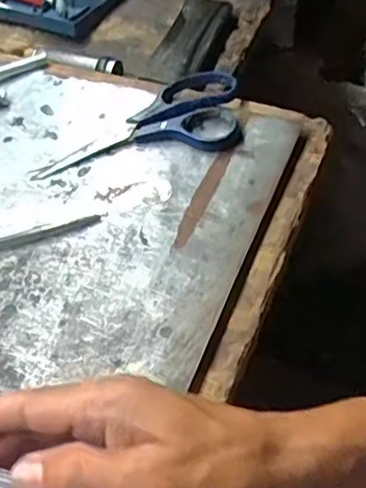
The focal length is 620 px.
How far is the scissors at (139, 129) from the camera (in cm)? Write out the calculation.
Edge pixels: (35, 170), (243, 138)
Physical size across the line of sight: about 16.9 cm
Apparent size = sqrt((243 - 35)^2 + (170 - 138)^2) = 210 px
Distance = focal length * physical size / apparent size = 620 * 16.9 / 210 = 49.9 cm
